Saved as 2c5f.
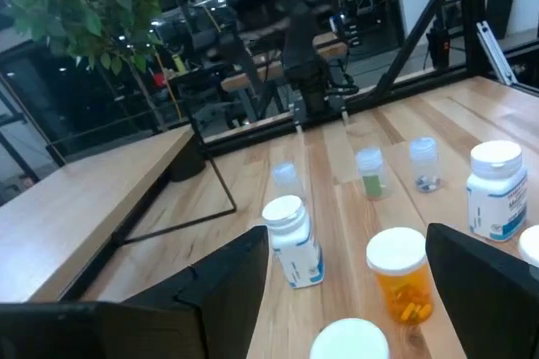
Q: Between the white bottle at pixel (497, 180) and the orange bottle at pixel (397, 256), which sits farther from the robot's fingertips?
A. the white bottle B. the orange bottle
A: A
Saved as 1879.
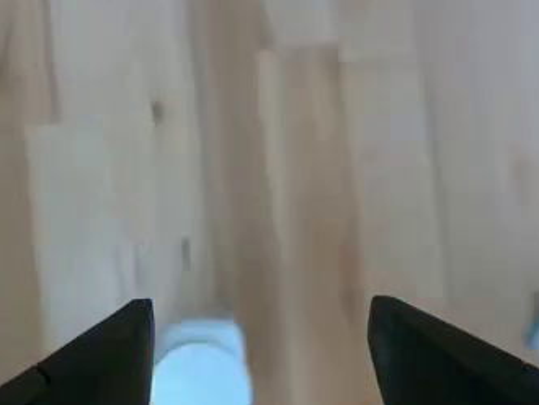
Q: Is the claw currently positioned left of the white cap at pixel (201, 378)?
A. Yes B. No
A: B
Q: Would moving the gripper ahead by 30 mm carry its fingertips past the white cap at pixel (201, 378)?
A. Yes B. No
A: B
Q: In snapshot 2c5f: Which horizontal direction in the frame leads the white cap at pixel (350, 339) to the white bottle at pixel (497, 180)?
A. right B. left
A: A
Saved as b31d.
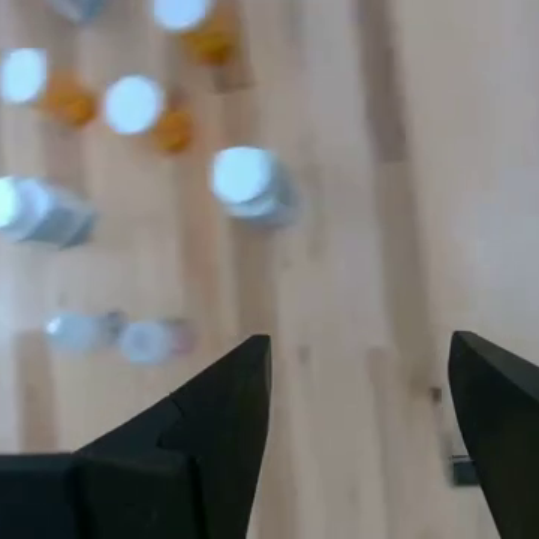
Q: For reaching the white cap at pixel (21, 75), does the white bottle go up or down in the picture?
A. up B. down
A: A
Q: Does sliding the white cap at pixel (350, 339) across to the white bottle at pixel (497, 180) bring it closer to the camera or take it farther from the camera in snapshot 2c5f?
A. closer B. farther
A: B
